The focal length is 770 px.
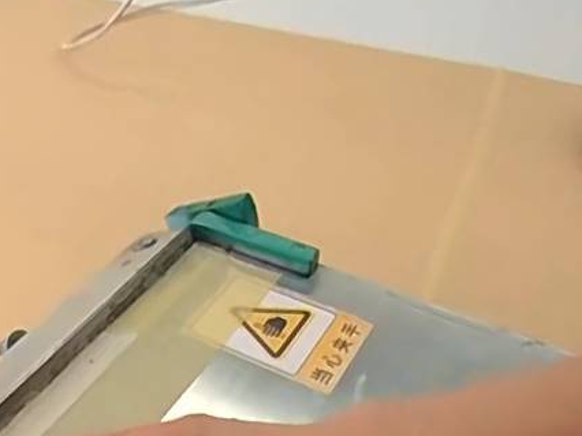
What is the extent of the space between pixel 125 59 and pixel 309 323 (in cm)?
66.6

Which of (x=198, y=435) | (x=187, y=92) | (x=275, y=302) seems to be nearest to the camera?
(x=198, y=435)

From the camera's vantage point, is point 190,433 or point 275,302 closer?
point 190,433

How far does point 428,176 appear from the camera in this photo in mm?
869

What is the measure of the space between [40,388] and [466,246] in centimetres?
57.4

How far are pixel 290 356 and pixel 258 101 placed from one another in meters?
0.570

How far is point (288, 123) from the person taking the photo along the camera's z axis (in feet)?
3.047

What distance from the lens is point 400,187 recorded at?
873 millimetres

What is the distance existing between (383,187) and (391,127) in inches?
3.12

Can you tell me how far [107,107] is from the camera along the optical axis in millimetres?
970

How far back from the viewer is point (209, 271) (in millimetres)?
452

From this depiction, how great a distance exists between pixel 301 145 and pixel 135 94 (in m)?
0.220

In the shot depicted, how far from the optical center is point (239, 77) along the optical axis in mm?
939

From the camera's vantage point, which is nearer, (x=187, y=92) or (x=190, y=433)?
(x=190, y=433)

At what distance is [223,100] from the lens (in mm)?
943

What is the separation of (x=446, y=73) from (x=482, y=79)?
2.12 inches

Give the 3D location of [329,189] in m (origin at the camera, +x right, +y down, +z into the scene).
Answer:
(0.043, -0.032, 0.871)

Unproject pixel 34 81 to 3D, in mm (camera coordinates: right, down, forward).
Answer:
(-334, -178, 996)

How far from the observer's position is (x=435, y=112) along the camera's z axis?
91.6 centimetres

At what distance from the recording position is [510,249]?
83.8cm

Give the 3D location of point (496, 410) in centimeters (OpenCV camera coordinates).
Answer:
(8.0, 7.5, 30.5)

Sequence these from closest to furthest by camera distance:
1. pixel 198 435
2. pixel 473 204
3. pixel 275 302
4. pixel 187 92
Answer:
pixel 198 435
pixel 275 302
pixel 473 204
pixel 187 92

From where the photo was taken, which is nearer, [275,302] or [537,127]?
[275,302]
